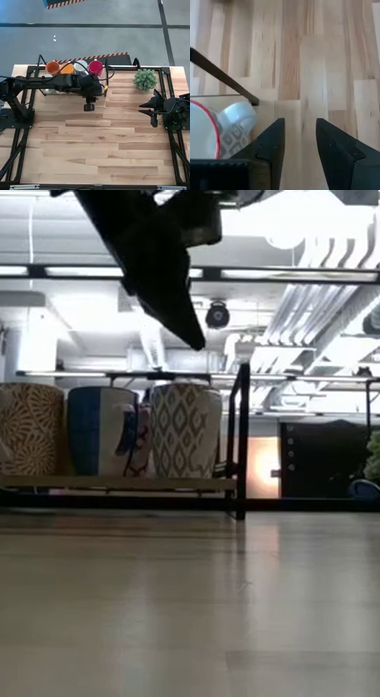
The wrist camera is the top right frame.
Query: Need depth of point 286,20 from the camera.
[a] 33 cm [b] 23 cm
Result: a
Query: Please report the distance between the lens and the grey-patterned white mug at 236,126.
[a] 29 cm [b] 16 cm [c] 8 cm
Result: b
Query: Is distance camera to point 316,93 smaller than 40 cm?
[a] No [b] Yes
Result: b
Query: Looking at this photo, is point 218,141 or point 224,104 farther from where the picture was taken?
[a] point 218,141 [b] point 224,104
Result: b
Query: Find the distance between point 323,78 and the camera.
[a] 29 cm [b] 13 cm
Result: a
